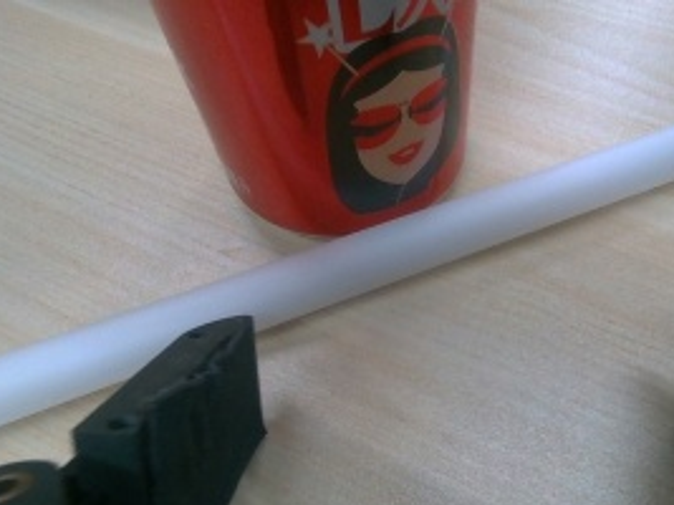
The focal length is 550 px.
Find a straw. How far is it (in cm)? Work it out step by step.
Location: (369, 261)
Opposite edges: (318, 246), (337, 301)
Size in the image = √((337 - 318)² + (301 - 246)²) = 58 px
Actual size ≈ 1.2 cm
Distance = focal length · actual size / size in the image = 550 · 1.2 / 58 = 11.4 cm
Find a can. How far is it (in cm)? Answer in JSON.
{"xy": [321, 107], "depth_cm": 8.8}
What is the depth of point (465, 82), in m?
0.105
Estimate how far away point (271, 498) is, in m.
0.096
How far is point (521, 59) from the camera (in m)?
0.151
